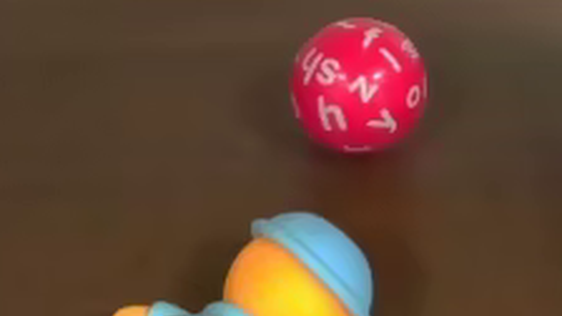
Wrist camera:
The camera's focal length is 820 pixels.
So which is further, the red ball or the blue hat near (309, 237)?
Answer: The red ball.
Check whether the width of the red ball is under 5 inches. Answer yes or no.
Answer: Yes.
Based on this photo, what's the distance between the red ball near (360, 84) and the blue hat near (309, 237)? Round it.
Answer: 4 inches.
